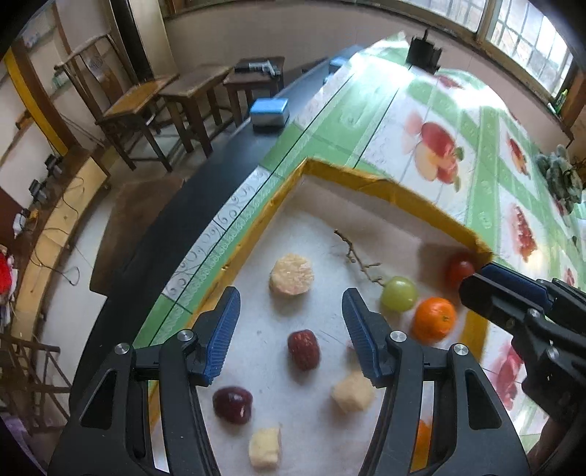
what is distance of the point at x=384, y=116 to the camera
around 209 millimetres
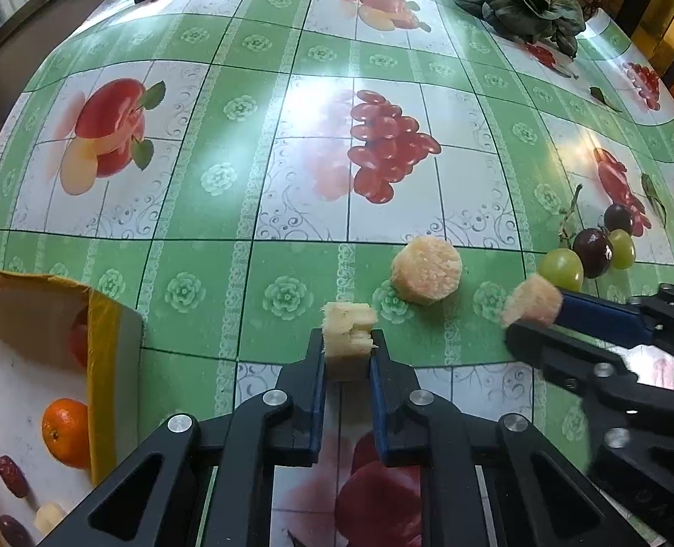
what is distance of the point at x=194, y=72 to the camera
around 169 millimetres
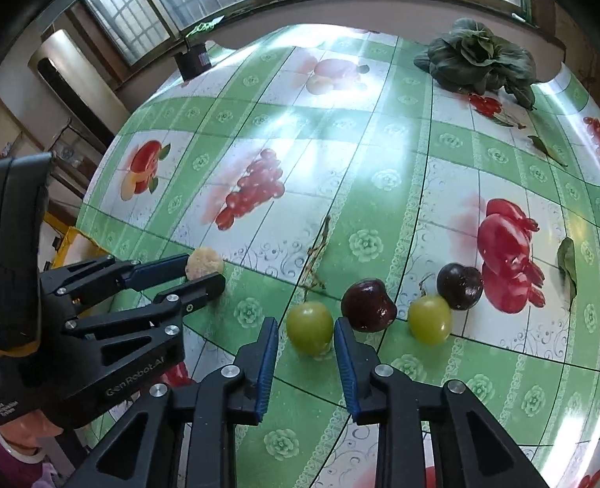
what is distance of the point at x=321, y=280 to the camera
around 149 millimetres
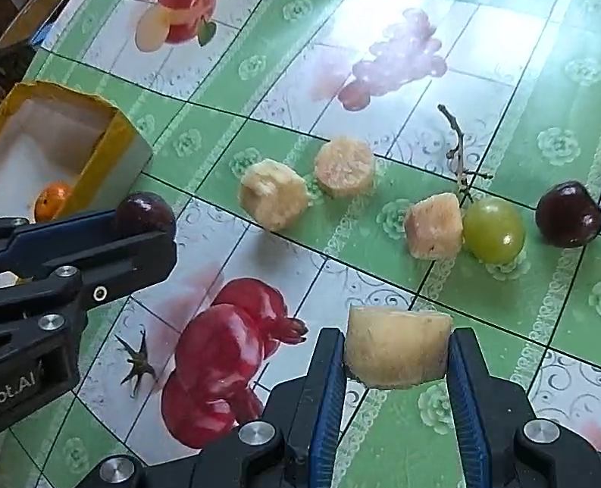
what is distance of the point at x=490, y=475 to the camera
around 69 millimetres
